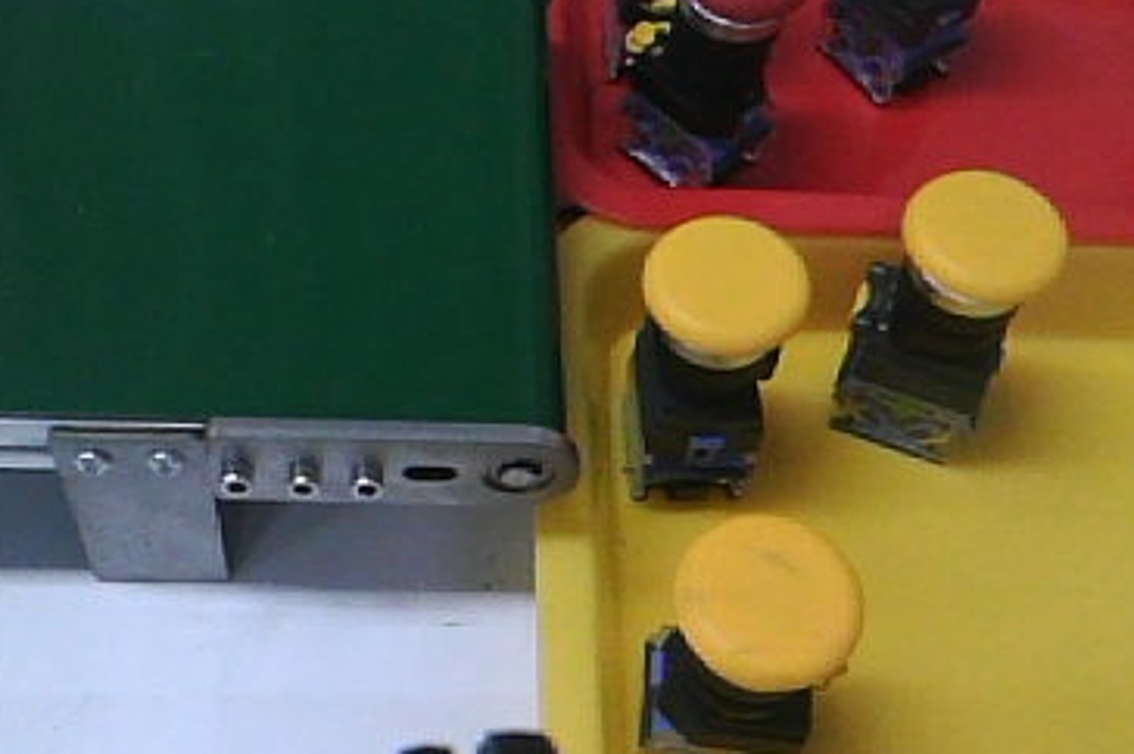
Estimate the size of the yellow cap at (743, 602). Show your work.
Real size ≈ 3.7 cm
Edge pixels: (674, 602), (861, 602)
Size in pixels = 861 − 674 = 187 px
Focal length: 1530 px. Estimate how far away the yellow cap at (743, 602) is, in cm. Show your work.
Depth = focal length × real size ÷ size in pixels = 1530 × 3.7 ÷ 187 = 30.3 cm
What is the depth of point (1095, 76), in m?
0.486
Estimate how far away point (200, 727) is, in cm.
36.4
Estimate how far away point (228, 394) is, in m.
0.329
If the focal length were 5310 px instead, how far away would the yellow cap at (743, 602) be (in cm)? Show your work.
Depth = focal length × real size ÷ size in pixels = 5310 × 3.7 ÷ 187 = 105.1 cm
